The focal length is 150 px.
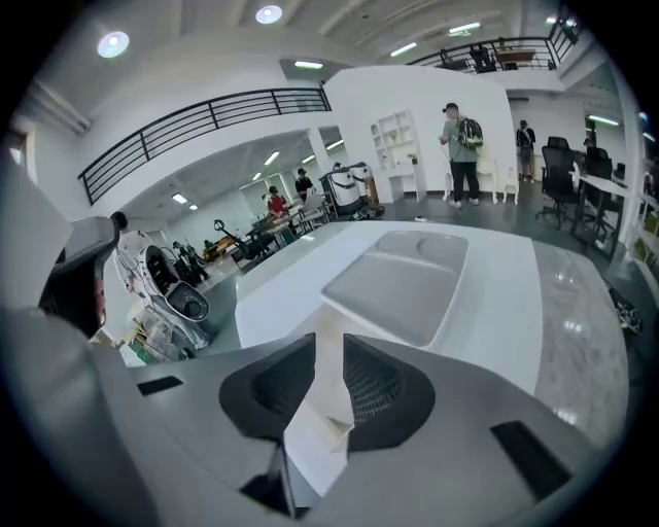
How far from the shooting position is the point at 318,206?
9.064 feet

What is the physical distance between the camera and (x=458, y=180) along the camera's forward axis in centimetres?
184.7

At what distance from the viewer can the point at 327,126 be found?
326.9cm

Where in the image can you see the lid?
[395,289]

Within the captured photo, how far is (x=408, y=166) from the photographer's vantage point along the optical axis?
2.651 metres

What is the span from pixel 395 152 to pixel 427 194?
1.138m

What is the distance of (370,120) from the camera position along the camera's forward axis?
8.986ft

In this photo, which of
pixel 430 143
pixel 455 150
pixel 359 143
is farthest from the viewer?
pixel 359 143

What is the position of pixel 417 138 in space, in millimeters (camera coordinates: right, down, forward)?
(1721, -2422, 2379)

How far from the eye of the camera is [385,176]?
9.790 ft

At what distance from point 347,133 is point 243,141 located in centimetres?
248.9

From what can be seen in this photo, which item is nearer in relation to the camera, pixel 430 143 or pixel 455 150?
pixel 455 150

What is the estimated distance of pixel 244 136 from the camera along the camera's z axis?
7.650 feet

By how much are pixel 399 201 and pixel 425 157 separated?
1.068 meters

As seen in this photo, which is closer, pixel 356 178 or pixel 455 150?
pixel 455 150

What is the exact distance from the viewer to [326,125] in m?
3.241

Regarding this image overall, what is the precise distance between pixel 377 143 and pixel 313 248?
144.54 inches

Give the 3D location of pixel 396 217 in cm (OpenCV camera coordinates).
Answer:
(110.8, -71.5, 244.3)
